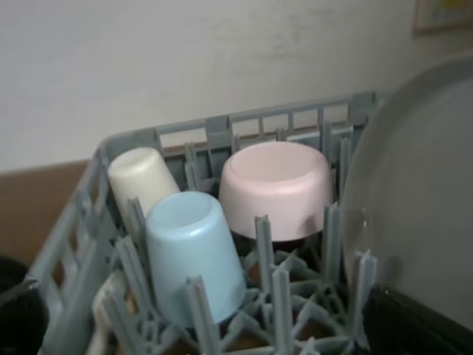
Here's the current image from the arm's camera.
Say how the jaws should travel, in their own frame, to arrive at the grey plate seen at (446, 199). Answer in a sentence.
Move 15.3 cm to the right, 3.0 cm down and 11.6 cm forward.

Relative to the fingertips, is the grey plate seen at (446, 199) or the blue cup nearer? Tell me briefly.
The blue cup is the nearer one.

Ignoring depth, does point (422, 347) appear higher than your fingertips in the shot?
No.

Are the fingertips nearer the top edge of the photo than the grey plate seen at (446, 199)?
No.

